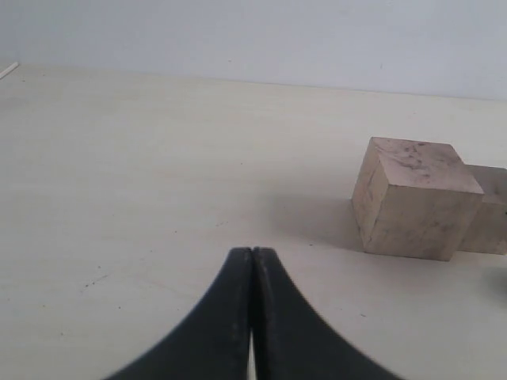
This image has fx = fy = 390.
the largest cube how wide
Roughly 113 millimeters.
